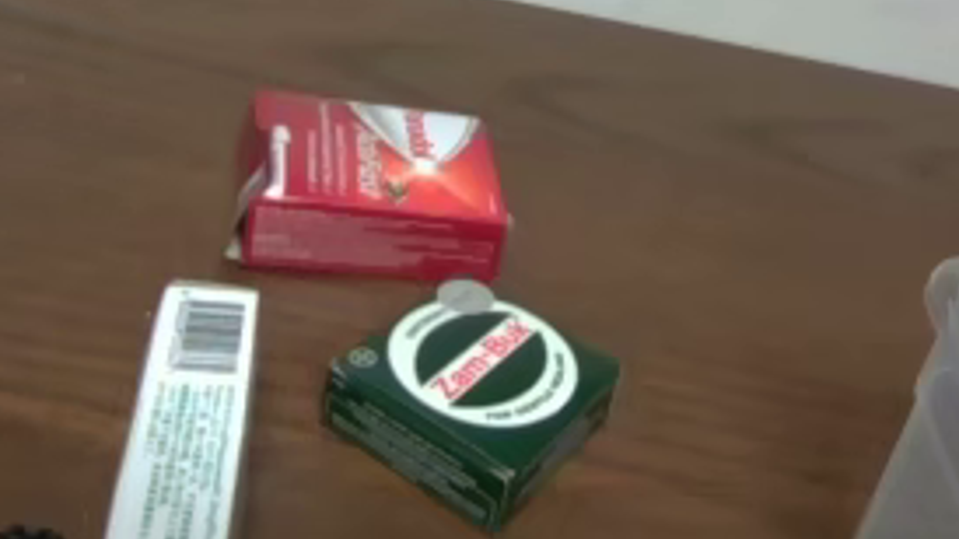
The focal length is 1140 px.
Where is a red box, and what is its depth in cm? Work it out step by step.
Location: (369, 180)
Edge pixels: (241, 177), (503, 198)
Size in pixels = √((503 - 241)² + (198 - 177)²) = 263 px
Real size ≈ 8.8 cm
Distance = focal length · real size / size in pixels = 1140 · 8.8 / 263 = 38.1 cm
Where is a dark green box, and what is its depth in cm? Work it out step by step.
Location: (470, 397)
Edge pixels: (385, 336), (565, 456)
Size in pixels = √((565 - 385)² + (456 - 336)²) = 216 px
Real size ≈ 6.3 cm
Distance = focal length · real size / size in pixels = 1140 · 6.3 / 216 = 33.2 cm
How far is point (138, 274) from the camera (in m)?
0.367
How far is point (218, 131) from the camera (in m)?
0.445
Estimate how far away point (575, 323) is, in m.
0.400
